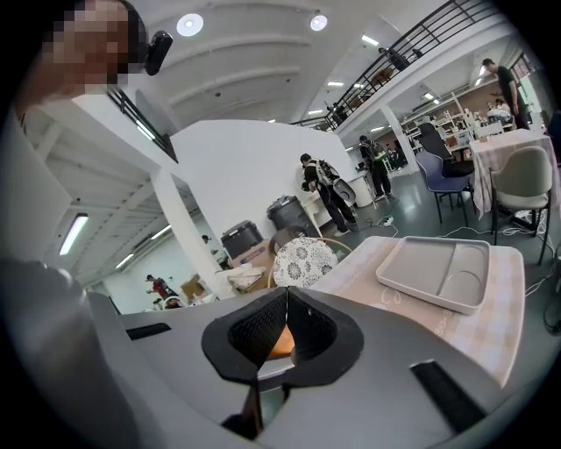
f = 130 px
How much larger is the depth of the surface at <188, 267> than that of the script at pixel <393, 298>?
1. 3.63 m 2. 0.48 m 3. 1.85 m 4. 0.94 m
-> 1.
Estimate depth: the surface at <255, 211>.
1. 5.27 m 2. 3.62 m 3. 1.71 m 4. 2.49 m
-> 4.
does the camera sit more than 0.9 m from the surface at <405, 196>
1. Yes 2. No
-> 1.
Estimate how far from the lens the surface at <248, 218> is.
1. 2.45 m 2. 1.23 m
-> 1.
